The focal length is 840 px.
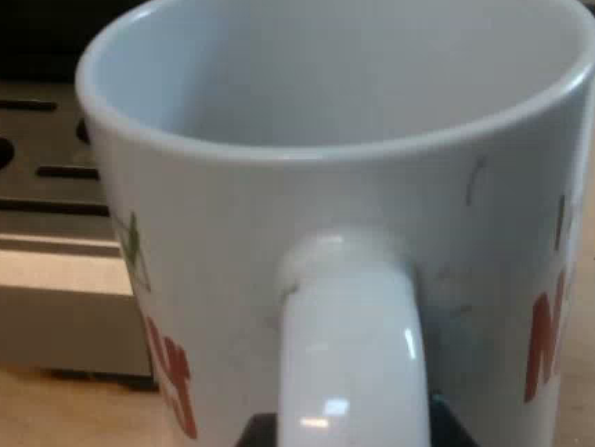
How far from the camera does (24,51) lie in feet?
1.13

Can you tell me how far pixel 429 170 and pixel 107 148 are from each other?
0.05 m

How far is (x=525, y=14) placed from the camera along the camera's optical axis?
15.3 centimetres

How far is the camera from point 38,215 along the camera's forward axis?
0.29 meters

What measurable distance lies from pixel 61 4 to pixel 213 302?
0.809 ft

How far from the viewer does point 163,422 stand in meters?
0.30

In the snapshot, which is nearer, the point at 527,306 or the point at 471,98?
the point at 527,306

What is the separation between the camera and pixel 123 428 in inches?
11.64

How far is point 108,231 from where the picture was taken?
0.912 feet

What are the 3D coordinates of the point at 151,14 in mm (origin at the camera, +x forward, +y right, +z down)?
(157, -26, -38)

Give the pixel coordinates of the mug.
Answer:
(331, 137)

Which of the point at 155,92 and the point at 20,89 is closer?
the point at 155,92

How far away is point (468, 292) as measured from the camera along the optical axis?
0.412 ft

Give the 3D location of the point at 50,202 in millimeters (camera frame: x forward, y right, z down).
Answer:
(290, -83, -7)

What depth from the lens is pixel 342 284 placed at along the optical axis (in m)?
0.10

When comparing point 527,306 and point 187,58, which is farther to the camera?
point 187,58

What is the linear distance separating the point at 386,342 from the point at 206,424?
60 mm

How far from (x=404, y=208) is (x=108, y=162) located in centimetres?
4.5
